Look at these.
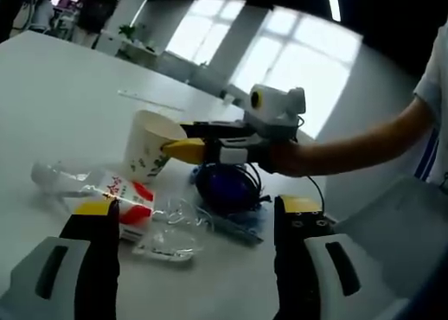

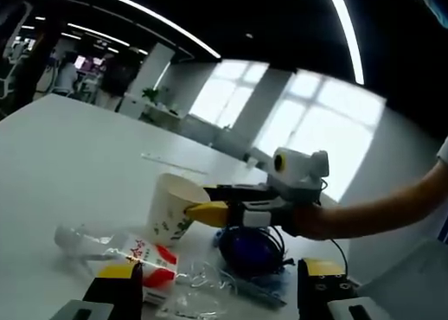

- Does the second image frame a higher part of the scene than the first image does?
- Yes.
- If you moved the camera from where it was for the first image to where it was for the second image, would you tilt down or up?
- Up.
